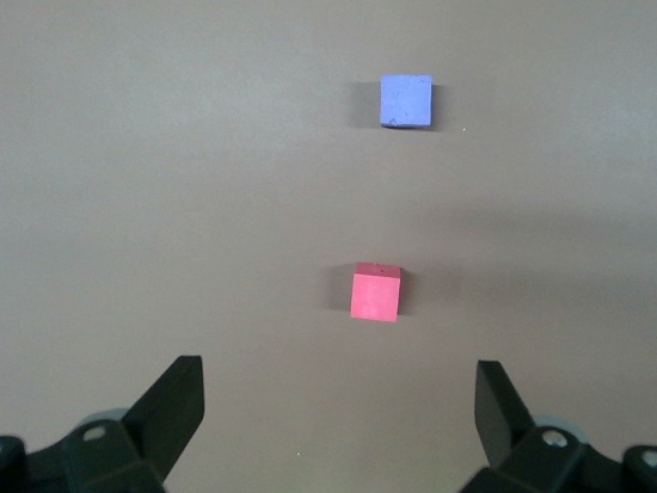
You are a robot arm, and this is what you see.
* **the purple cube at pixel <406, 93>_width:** 59 mm
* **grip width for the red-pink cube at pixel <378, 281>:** 60 mm
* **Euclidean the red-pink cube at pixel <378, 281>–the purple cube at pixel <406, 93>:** 236 mm
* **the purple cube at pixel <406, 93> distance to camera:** 557 mm
